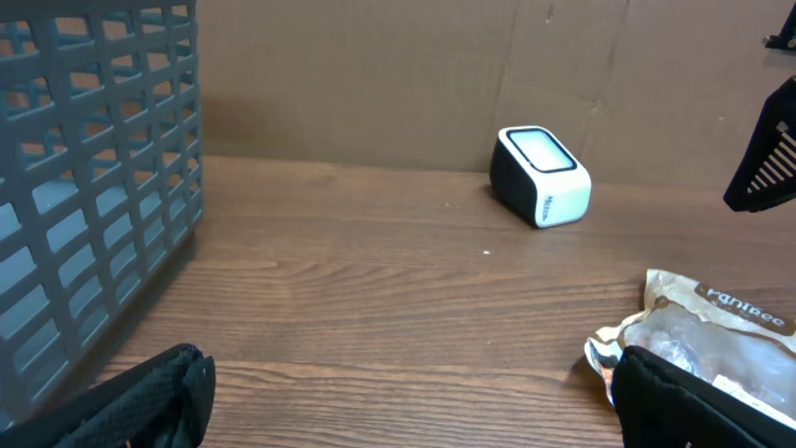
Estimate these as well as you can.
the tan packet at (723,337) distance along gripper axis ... 0.17 m
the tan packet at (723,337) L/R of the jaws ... right
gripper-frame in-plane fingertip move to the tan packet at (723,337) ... 0.25 m to the right; 0.14 m down
